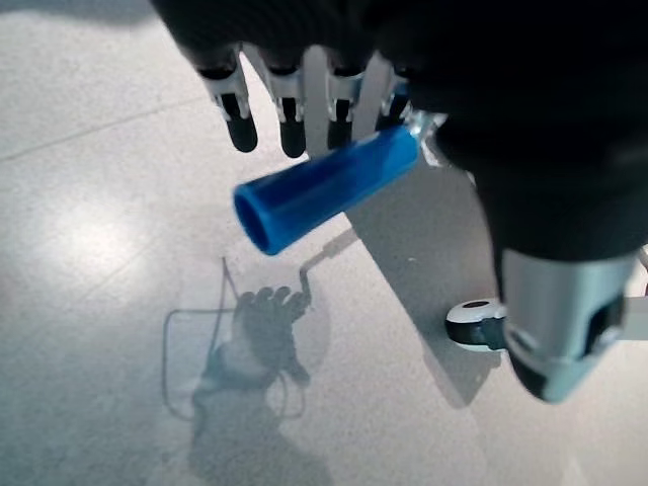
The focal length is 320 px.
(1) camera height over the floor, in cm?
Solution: 43.0 cm
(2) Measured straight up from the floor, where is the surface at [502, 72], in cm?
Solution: 39.9 cm
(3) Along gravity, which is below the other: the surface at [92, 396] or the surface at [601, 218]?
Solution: the surface at [92, 396]
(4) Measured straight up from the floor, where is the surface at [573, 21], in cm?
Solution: 41.0 cm
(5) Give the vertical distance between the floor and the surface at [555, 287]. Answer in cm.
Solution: 36.8 cm
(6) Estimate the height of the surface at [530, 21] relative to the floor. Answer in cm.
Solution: 40.6 cm
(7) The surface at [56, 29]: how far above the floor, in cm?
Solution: 0.0 cm
